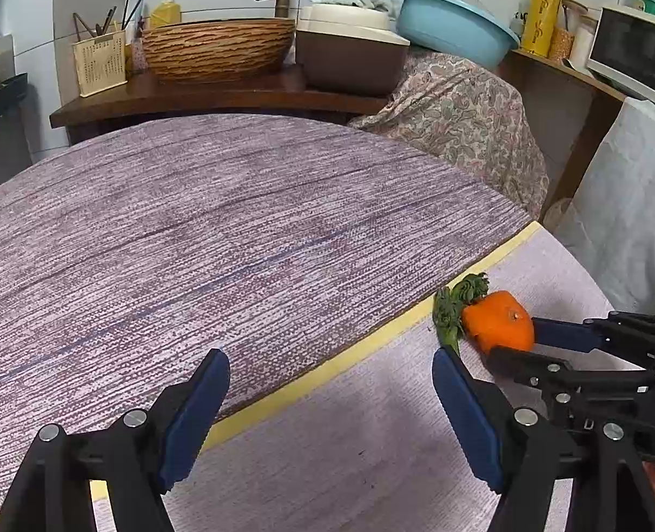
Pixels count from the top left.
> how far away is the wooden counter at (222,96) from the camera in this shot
56.3 cm.
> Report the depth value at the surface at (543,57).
71.0 cm.
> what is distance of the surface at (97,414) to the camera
13.1 cm.
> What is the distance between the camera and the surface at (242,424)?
14.6 cm.
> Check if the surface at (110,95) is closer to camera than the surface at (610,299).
No.
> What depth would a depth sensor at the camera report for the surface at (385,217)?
28.1 cm.
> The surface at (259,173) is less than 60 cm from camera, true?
Yes.
